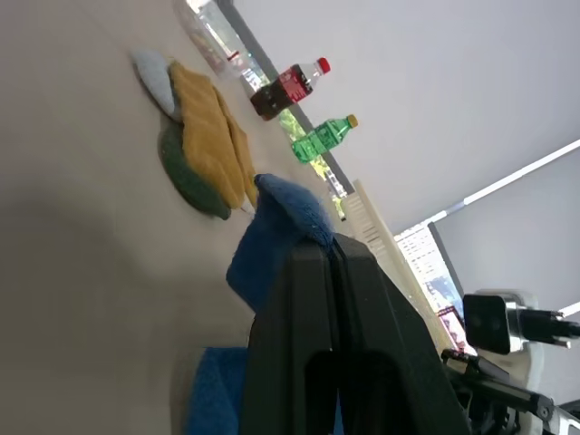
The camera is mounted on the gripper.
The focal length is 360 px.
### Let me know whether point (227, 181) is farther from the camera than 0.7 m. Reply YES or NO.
NO

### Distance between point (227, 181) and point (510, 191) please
1.471 m

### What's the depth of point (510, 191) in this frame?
1.409 m

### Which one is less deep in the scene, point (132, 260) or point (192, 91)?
point (132, 260)

